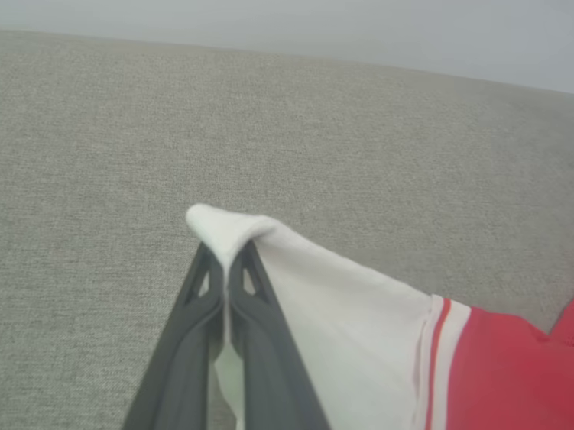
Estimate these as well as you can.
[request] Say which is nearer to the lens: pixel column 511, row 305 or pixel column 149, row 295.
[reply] pixel column 149, row 295
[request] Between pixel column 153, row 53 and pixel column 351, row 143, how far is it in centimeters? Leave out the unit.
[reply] 22
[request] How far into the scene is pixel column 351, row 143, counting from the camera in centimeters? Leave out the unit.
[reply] 31
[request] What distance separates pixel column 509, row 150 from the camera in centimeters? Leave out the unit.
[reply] 36
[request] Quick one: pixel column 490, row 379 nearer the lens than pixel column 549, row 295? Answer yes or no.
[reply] yes
